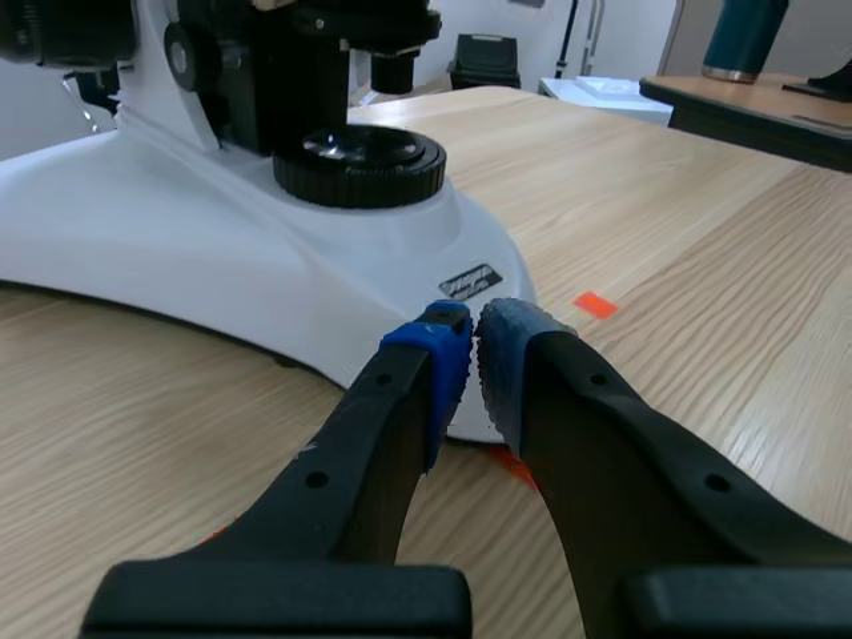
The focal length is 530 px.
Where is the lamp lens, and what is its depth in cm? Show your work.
Position in the image: (357, 157)
Edges: (273, 166), (445, 166)
Apparent size = 445 - 273 = 172 px
Physical size ~ 6.1 cm
Depth = focal length * physical size / apparent size = 530 * 6.1 / 172 = 18.8 cm
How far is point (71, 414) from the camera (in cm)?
18.9
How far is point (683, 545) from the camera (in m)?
0.08
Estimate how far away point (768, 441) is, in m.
0.20
